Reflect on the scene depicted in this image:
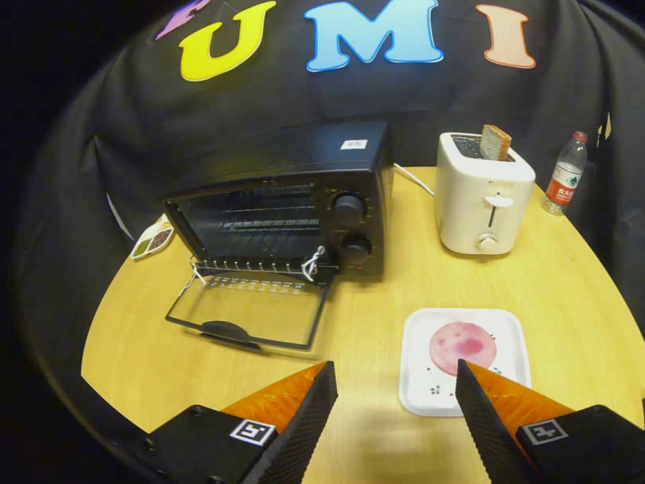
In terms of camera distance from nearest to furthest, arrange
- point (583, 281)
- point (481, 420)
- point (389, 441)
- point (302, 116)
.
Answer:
point (481, 420) < point (389, 441) < point (583, 281) < point (302, 116)

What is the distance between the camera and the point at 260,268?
387 mm

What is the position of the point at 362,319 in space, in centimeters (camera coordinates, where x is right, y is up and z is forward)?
(4.7, -11.2, 30.7)

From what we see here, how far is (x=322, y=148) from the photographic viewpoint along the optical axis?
325 millimetres

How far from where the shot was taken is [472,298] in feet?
0.96

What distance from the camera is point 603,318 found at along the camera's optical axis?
182 mm

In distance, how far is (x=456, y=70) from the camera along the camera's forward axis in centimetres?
46.4

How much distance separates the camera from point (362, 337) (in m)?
0.28

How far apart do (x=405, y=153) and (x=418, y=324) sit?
1.853 feet

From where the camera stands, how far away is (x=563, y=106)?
394 mm

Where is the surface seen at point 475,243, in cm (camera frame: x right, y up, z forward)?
(22.5, -0.1, 33.4)

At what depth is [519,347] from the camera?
202 millimetres

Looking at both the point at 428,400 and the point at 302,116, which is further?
the point at 302,116

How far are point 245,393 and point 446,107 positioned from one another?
0.81 metres

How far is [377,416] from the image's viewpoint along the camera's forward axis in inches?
7.75

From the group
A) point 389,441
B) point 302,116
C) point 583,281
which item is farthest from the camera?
point 302,116

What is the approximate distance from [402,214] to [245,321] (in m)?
0.36

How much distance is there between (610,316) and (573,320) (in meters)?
0.09

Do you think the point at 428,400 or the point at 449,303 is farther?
the point at 449,303

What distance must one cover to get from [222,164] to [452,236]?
381 millimetres

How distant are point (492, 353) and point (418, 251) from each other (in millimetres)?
222

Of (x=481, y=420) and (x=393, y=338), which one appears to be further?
(x=393, y=338)

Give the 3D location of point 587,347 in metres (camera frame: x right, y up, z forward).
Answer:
(0.323, -0.155, 0.163)
